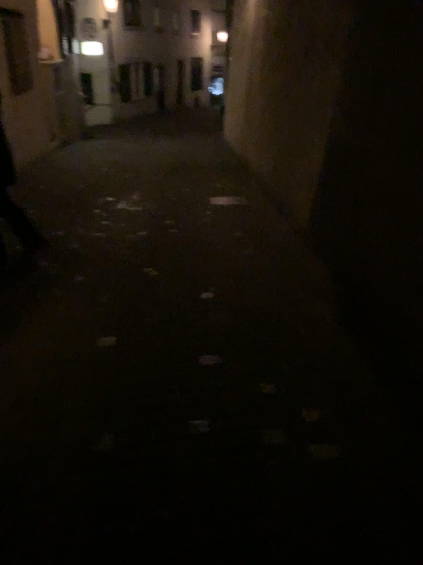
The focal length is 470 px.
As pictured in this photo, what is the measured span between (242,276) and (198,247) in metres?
0.86

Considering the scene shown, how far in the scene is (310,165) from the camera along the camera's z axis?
411cm

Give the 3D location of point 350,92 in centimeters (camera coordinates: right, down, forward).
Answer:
(90, -118, 302)

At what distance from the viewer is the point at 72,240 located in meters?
4.62

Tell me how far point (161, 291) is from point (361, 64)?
1976 millimetres

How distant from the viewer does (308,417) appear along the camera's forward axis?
205 centimetres

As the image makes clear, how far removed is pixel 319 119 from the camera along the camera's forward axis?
3.98 metres

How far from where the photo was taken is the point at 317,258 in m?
3.88

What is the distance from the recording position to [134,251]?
4.33 meters

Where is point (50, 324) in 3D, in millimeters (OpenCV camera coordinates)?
(-1000, 300, 2930)

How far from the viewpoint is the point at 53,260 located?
4.03 meters

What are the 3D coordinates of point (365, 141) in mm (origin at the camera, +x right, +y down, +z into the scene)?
(831, -722, 2510)

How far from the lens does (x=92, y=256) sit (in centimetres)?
420

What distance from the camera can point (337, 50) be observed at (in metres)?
3.50
